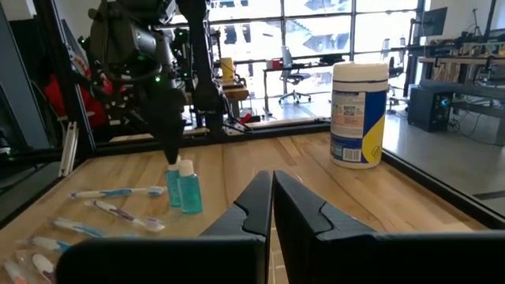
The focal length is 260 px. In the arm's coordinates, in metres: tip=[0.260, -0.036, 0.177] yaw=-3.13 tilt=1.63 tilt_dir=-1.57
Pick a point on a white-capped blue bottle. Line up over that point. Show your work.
White-capped blue bottle: at (190, 194)
Where the gripper would land: below the image
Error right in the image ≈ -0.123 m
Error up in the image ≈ 0.265 m
Image right, in the arm's axes = (cos(yaw), sin(yaw)) = (cos(-3.13), sin(-3.13)) = (-1.000, -0.012)
Image up, in the arm's axes = (-sin(yaw), cos(yaw)) = (0.012, -1.000)
Move = error right × image right + error up × image up = -0.123 × (-1.000, -0.012) + 0.265 × (0.012, -1.000) = (0.126, -0.264) m
Goal = tip + move = (0.260, -0.036) + (0.126, -0.264) = (0.386, -0.300) m
Distance to move = √(0.126² + (-0.264)²) = 0.293 m
Lined up before moving (within 0.02 m)? 0.293 ≥ 0.02, so no
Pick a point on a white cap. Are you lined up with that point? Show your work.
White cap: at (186, 170)
Where the gripper would land: below the image
Error right in the image ≈ -0.121 m
Error up in the image ≈ 0.264 m
Image right, in the arm's axes = (cos(yaw), sin(yaw)) = (cos(-3.13), sin(-3.13)) = (-1.000, -0.012)
Image up, in the arm's axes = (-sin(yaw), cos(yaw)) = (0.012, -1.000)
Move = error right × image right + error up × image up = -0.121 × (-1.000, -0.012) + 0.264 × (0.012, -1.000) = (0.124, -0.263) m
Goal = tip + move = (0.260, -0.036) + (0.124, -0.263) = (0.384, -0.299) m
Distance to move = √(0.124² + (-0.263)²) = 0.291 m
Lined up (within 0.02 m)? 0.291 ≥ 0.02, so no
